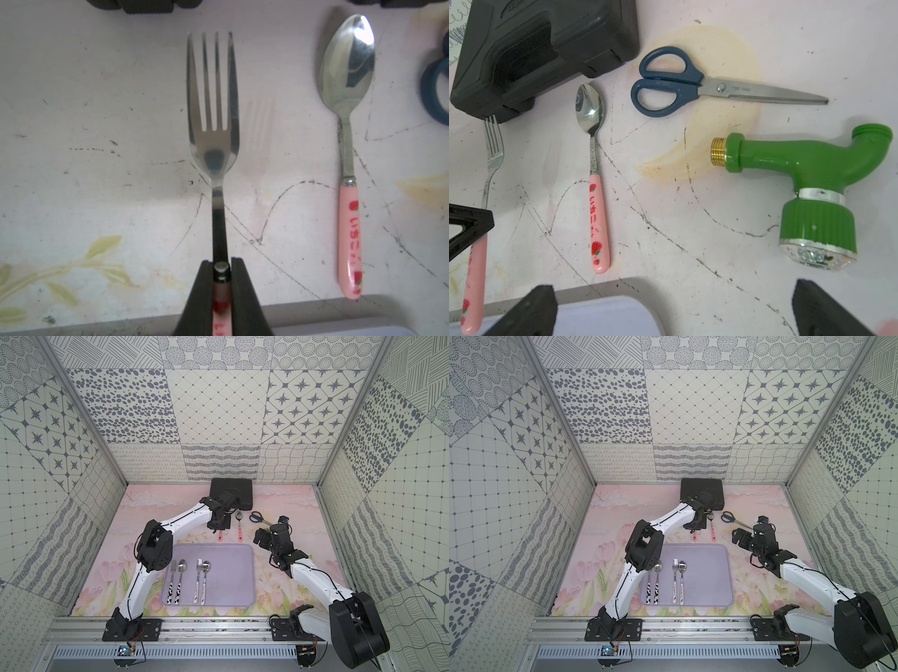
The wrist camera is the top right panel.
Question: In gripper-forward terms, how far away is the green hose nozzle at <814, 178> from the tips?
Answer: 6.9 cm

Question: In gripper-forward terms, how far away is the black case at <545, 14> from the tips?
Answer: 23.6 cm

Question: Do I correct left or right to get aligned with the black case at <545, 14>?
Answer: left

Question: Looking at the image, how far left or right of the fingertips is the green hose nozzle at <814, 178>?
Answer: right 8.4 cm

